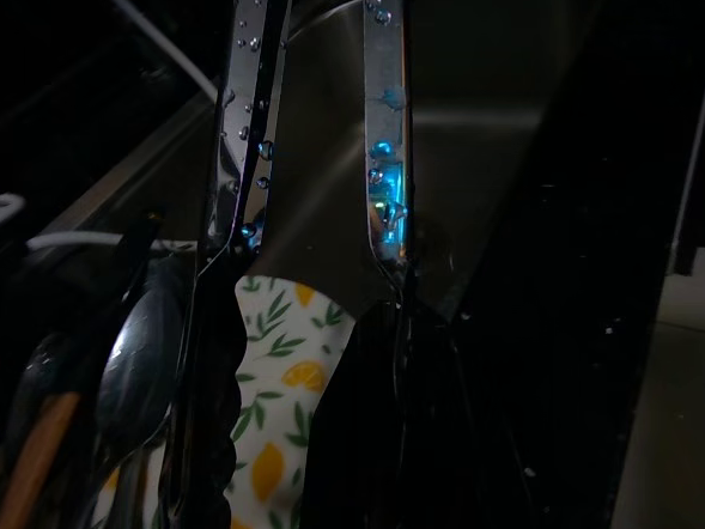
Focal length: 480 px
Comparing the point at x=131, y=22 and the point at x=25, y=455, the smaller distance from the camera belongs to the point at x=25, y=455.
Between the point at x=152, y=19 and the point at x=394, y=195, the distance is 50cm.
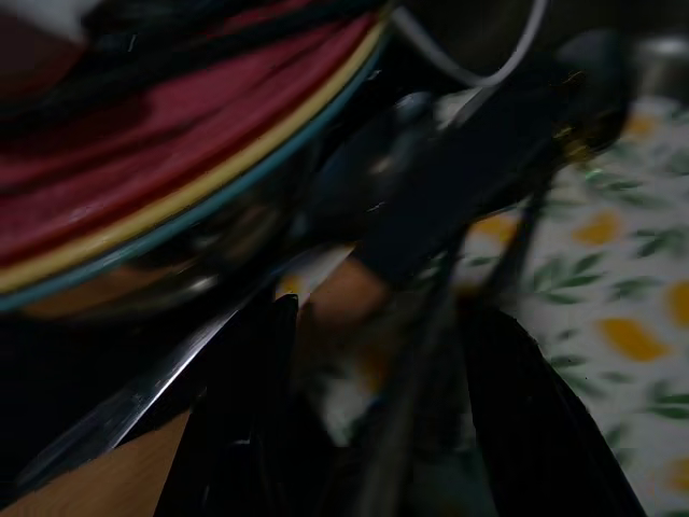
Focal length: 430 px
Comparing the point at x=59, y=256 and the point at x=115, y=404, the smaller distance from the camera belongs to the point at x=59, y=256.
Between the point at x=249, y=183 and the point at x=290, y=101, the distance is 2cm.
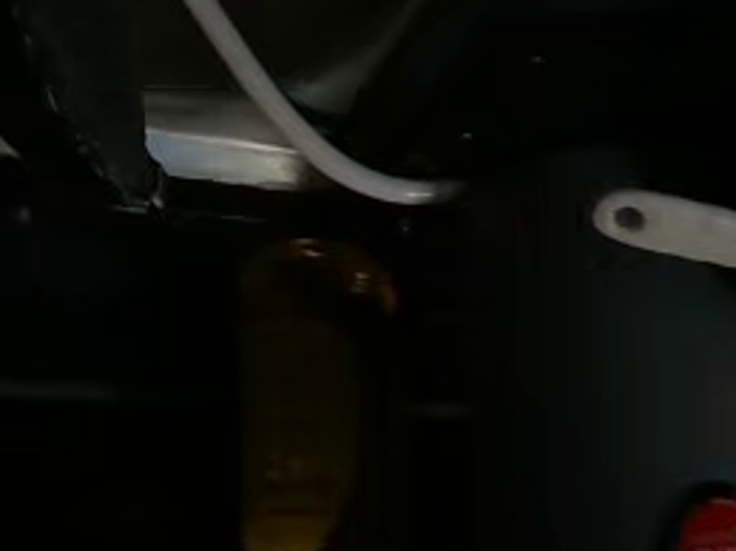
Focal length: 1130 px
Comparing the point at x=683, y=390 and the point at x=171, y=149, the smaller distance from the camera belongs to the point at x=683, y=390.
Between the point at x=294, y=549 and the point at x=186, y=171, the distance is 17cm.
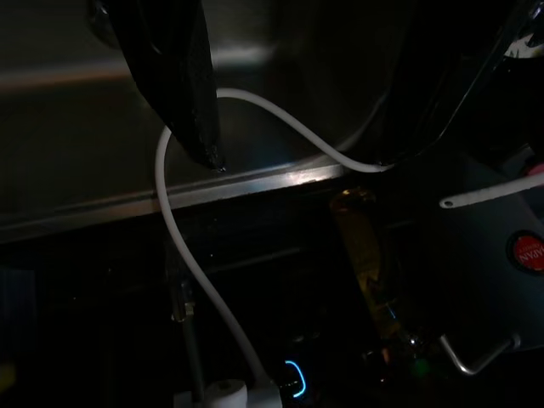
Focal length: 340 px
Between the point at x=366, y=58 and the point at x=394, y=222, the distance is 23cm.
